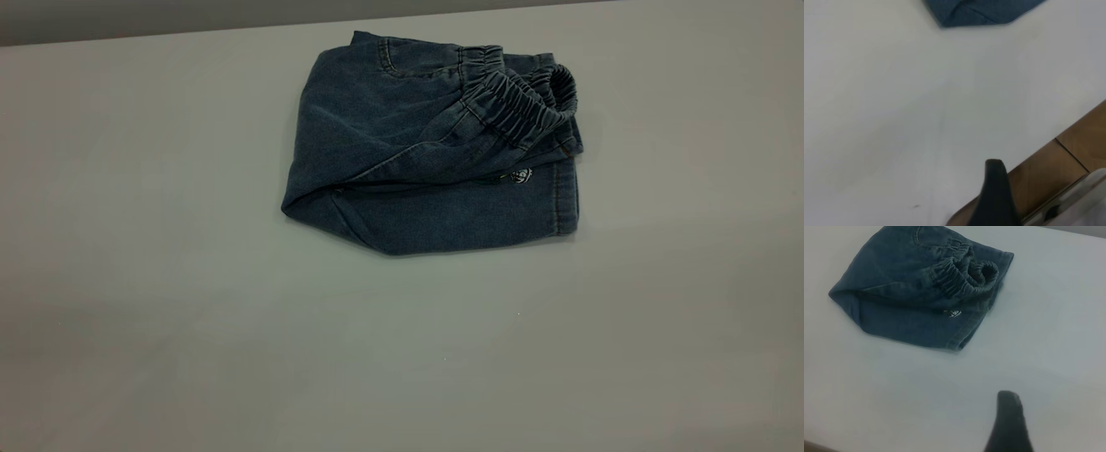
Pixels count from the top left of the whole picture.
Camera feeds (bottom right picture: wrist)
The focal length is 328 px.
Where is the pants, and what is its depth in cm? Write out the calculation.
Position in the image: (916, 295)
Edge pixels: (854, 257), (987, 312)
Span in pixels = sqrt((987 - 854)^2 + (312 - 257)^2) = 144 px
Real span: about 25.7 cm
Distance = focal length * real span / span in pixels = 328 * 25.7 / 144 = 58.5 cm
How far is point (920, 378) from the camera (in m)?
0.497
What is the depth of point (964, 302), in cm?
55.9
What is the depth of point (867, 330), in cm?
54.1
